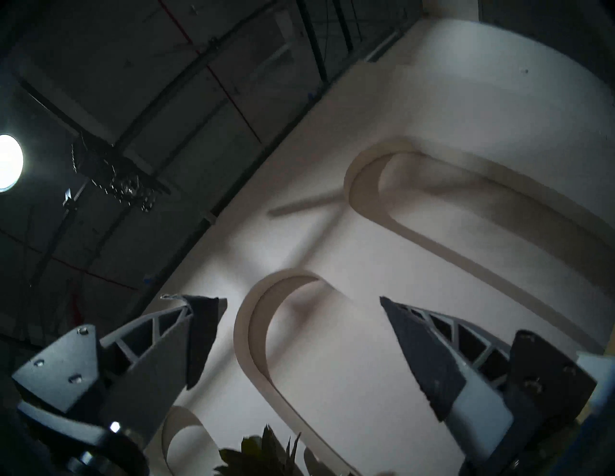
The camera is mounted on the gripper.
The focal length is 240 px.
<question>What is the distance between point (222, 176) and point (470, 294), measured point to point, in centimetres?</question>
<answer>381.0</answer>
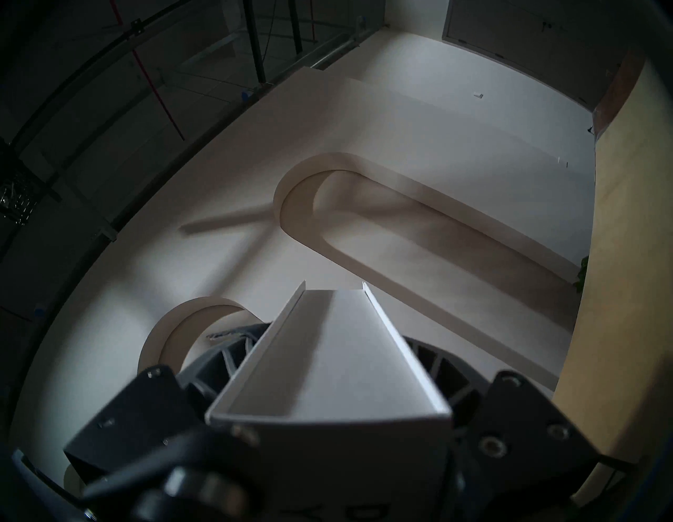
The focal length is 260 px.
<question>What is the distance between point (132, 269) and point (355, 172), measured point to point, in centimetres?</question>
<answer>171.9</answer>
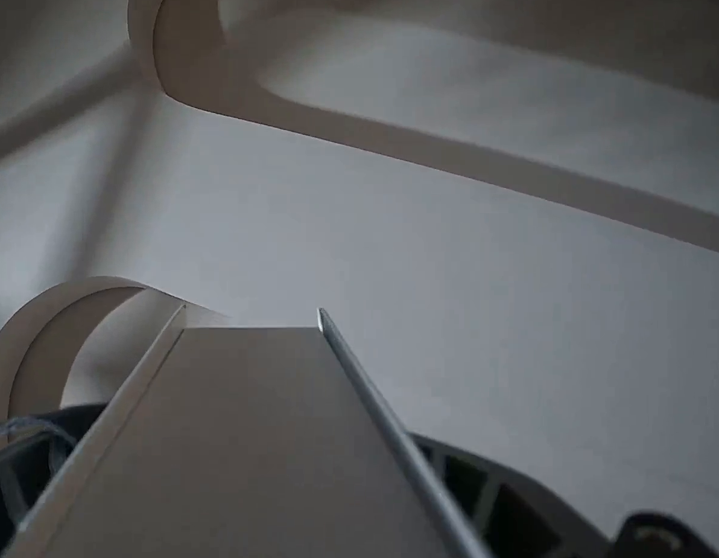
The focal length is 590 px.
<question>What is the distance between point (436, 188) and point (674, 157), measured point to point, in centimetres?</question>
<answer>65.7</answer>
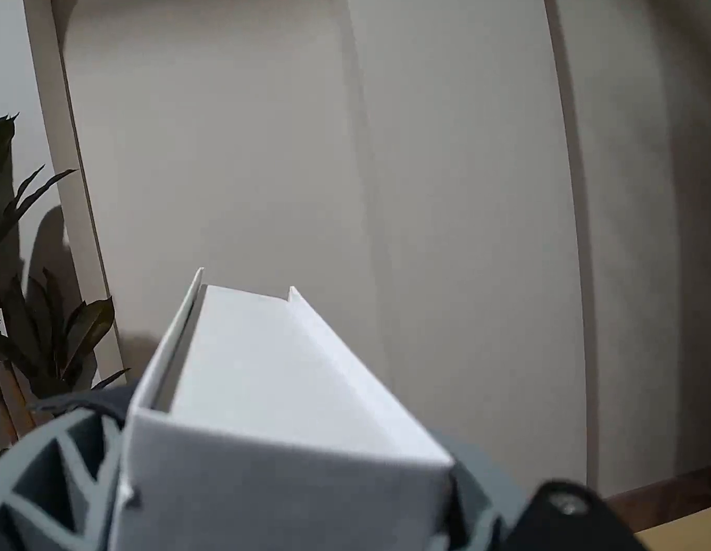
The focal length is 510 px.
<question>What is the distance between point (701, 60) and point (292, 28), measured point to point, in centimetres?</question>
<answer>127.1</answer>
